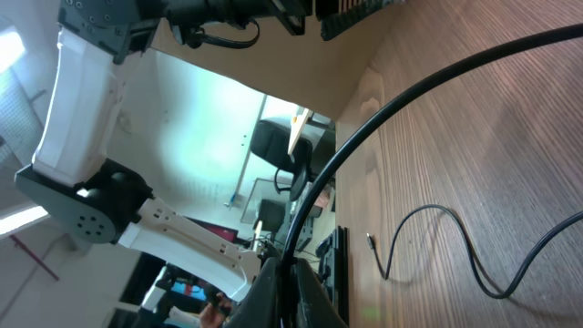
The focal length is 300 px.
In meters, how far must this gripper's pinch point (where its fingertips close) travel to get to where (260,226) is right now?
3.163

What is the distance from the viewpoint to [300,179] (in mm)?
2679

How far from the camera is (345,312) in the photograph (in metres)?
0.460

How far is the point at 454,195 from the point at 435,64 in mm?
210

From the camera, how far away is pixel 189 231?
1.392ft

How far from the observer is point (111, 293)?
3621 millimetres

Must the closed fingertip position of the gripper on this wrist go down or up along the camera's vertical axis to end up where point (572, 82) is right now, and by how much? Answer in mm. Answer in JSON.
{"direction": "up", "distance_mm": 96}

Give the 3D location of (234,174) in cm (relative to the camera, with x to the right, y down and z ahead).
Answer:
(-61.5, 12.8, 336.8)

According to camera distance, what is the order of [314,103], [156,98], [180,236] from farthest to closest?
[156,98] → [314,103] → [180,236]

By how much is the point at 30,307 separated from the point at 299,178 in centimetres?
297.3

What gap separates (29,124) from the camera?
7.757 ft

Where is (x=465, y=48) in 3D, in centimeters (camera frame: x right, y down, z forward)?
(21.9, -14.2, 36.4)

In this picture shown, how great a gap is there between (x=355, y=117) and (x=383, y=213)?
0.320 meters

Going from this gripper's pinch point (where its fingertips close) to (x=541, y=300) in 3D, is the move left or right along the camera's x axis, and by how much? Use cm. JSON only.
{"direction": "right", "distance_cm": 17.4}

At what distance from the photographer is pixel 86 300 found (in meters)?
3.368

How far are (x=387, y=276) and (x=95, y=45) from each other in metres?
0.418

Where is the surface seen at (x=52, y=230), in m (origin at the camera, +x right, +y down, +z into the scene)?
(-2.543, 0.719, 3.146)

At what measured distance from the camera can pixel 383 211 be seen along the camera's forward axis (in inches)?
17.71

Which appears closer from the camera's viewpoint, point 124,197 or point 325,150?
point 124,197

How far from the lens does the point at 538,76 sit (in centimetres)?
25.2

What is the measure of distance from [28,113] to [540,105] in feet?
10.147

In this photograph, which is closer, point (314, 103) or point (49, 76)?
point (314, 103)

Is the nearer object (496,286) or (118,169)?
(496,286)

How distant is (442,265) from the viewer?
0.983 feet

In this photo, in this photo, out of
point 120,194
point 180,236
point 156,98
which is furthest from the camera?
point 156,98

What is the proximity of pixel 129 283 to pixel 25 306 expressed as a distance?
1.071 m

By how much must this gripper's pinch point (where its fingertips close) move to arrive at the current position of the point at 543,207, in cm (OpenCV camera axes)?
(19.0, -0.2, 12.3)
